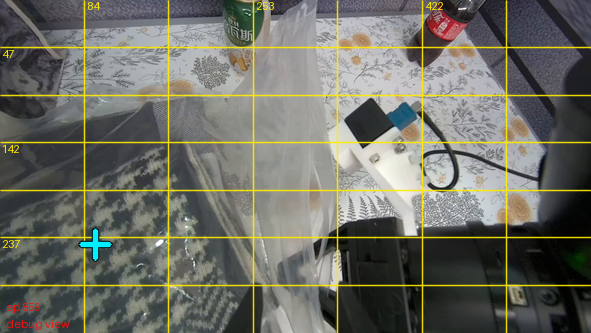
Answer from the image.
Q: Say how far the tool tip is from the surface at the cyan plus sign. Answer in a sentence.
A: I'd put it at 17.3 cm.
